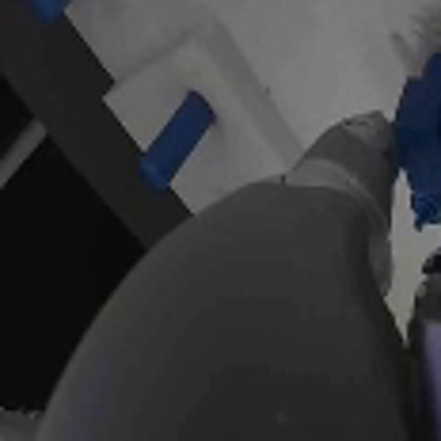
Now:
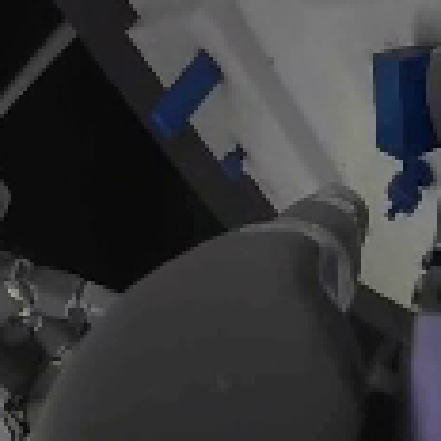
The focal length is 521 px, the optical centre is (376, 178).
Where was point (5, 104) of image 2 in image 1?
out of view
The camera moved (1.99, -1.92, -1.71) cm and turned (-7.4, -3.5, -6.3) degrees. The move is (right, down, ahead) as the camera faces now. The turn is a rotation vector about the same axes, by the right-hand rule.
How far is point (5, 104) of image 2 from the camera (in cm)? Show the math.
In image 1: out of view, so can't triangulate
Depth ≈ 117.9 cm
